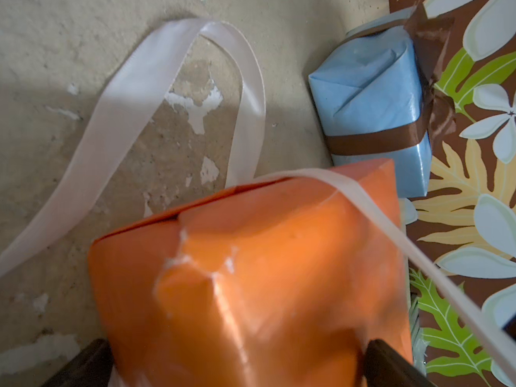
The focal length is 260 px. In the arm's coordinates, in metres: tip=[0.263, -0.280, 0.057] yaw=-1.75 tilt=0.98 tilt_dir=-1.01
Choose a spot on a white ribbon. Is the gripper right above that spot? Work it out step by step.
White ribbon: at (108, 122)
Spot straight below the gripper: (242, 355)
Gap right in the image ≈ -0.035 m
Gap up in the image ≈ 0.085 m
Image right, in the arm's axes = (cos(yaw), sin(yaw)) = (cos(-1.75), sin(-1.75)) = (-0.178, -0.984)
Image up, in the arm's axes = (-sin(yaw), cos(yaw)) = (0.984, -0.178)
Move = gap right × image right + gap up × image up = -0.035 × (-0.178, -0.984) + 0.085 × (0.984, -0.178) = (0.090, 0.019) m
New position = tip + move = (0.263, -0.280) + (0.090, 0.019) = (0.353, -0.261) m
Length of the move = √(0.090² + 0.019²) = 0.092 m
Lined up (within 0.02 m)? 0.092 ≥ 0.02, so no
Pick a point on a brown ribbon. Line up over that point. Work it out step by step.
Brown ribbon: at (428, 32)
Spot straight below the gripper: (242, 355)
Gap right in the image ≈ 0.151 m
Gap up in the image ≈ 0.184 m
Image right, in the arm's axes = (cos(yaw), sin(yaw)) = (cos(-1.75), sin(-1.75)) = (-0.178, -0.984)
Image up, in the arm's axes = (-sin(yaw), cos(yaw)) = (0.984, -0.178)
Move = gap right × image right + gap up × image up = 0.151 × (-0.178, -0.984) + 0.184 × (0.984, -0.178) = (0.154, -0.181) m
New position = tip + move = (0.263, -0.280) + (0.154, -0.181) = (0.417, -0.461) m
Length of the move = √(0.154² + (-0.181)²) = 0.238 m
Lined up before the move (within 0.02 m)? 0.238 ≥ 0.02, so no
